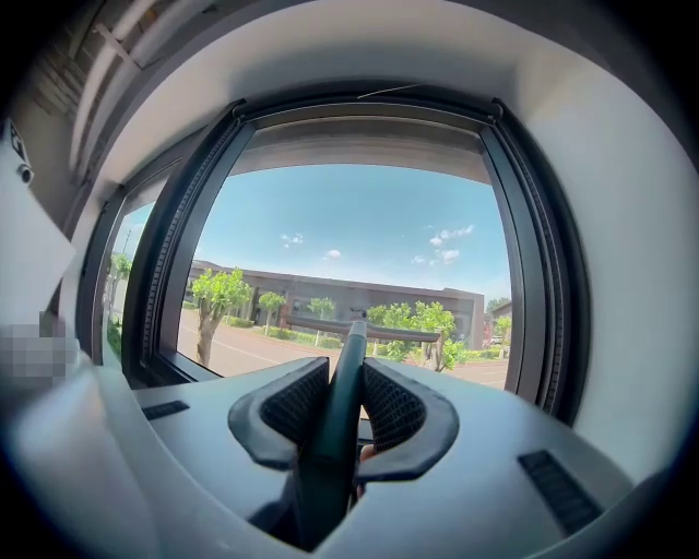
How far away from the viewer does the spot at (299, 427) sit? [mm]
Roughly 68mm.
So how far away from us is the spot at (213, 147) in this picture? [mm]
Roughly 324mm.
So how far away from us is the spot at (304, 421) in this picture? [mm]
Roughly 72mm.
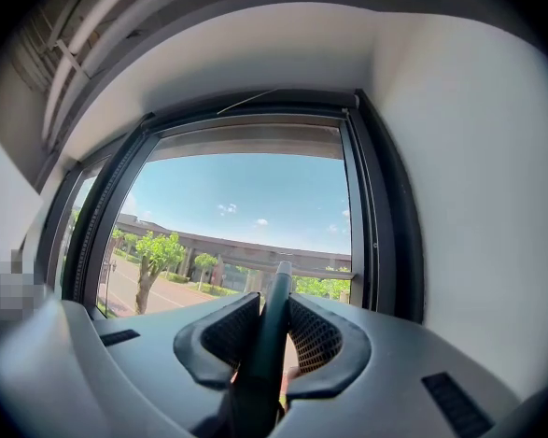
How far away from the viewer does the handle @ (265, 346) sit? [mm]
Roughly 68mm.
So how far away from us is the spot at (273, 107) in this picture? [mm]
Roughly 343mm.
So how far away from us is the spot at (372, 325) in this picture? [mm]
Roughly 50mm.
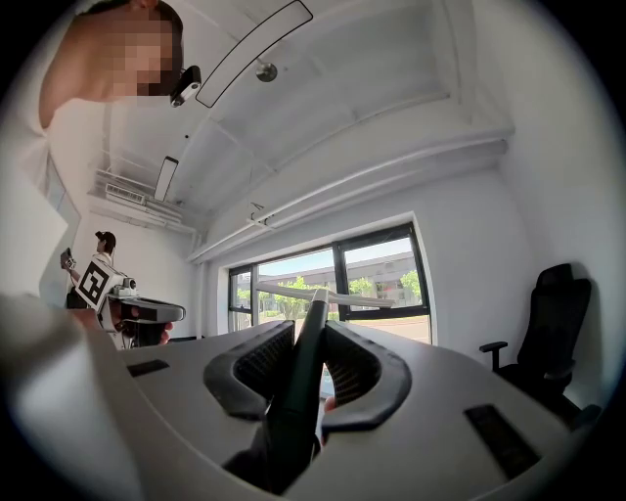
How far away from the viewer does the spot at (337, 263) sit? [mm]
Roughly 1764mm.
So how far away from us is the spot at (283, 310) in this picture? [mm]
Roughly 2215mm.
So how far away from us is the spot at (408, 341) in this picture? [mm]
Roughly 61mm.
